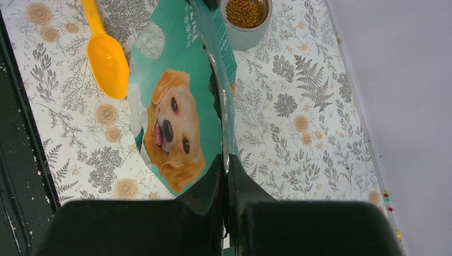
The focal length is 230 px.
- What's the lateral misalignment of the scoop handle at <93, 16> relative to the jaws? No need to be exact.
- 10 in to the left.
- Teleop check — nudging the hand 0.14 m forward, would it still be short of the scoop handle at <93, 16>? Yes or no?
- Yes.
